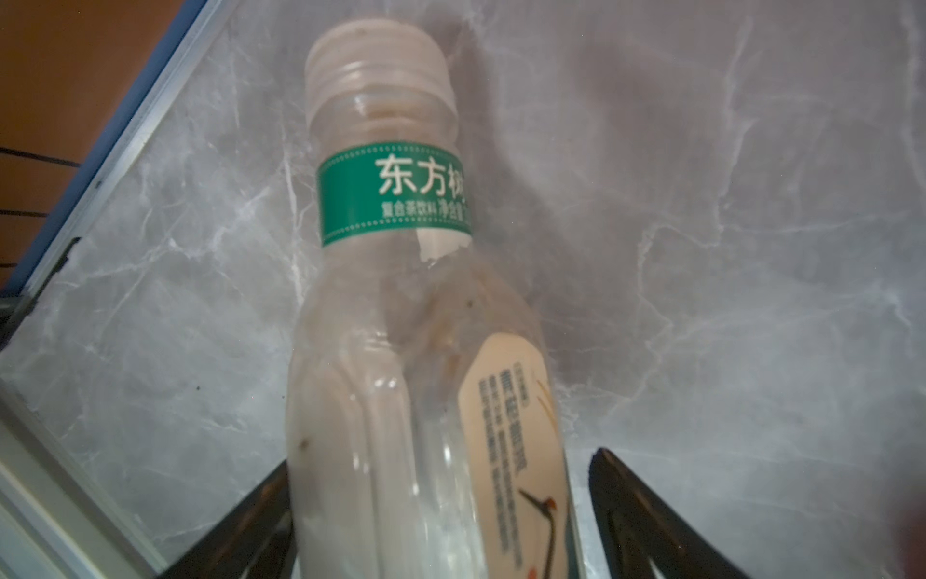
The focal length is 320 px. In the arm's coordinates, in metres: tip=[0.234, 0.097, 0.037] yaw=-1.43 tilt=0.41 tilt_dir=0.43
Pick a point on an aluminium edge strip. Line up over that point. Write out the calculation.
Aluminium edge strip: pixel (125, 140)
Spot straight below the gripper: (458, 420)
Offset right in the picture ≈ -0.134 m
Offset up in the picture ≈ 0.103 m
Picture right, in the arm's axes = (cos(yaw), sin(yaw)) = (cos(-1.43), sin(-1.43)) = (0.140, -0.990)
Picture up, in the arm's axes = (-sin(yaw), cos(yaw)) = (0.990, 0.140)
Move = offset right × picture right + offset up × picture up = -0.134 × (0.140, -0.990) + 0.103 × (0.990, 0.140) = (0.083, 0.147) m
Target = tip + move = (0.234, 0.097) + (0.083, 0.147) = (0.317, 0.244) m
Distance to move = √(0.083² + 0.147²) = 0.169 m
Lined up already (within 0.02 m)? 0.169 ≥ 0.02, so no
